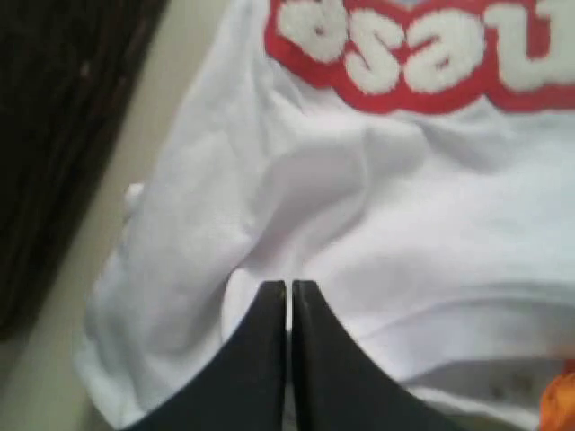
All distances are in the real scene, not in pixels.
How far do you reckon the spot at 508,374 is from the spot at 430,137? about 0.106 metres
how far away is the spot at 397,400 from the spot at 44,215 about 0.235 metres
Which is the closer of the two, the spot at 432,285 or the spot at 44,215? the spot at 432,285
camera distance: the spot at 430,137 less than the spot at 265,366? no
What is the distance between the camera and the spot at 508,374? about 0.164 metres
